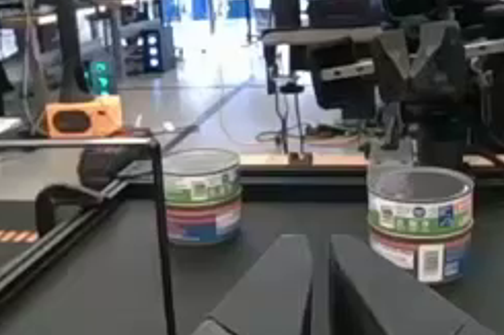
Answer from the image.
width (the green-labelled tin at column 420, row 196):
80 millimetres
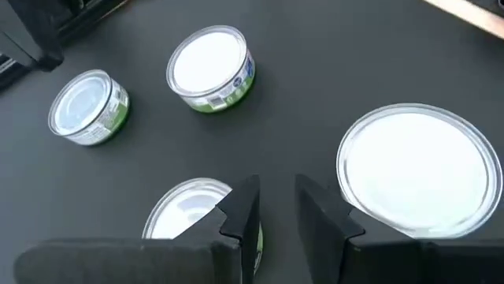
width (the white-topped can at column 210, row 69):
80 millimetres
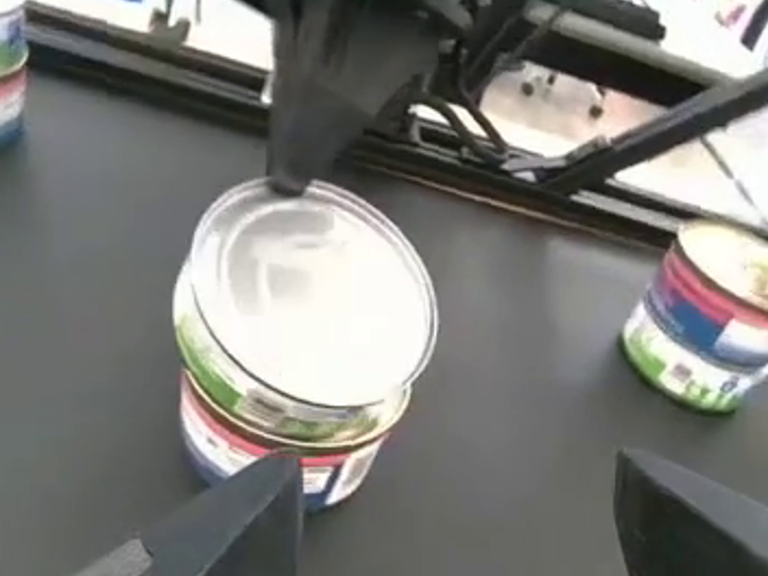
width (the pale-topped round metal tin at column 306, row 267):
85 millimetres
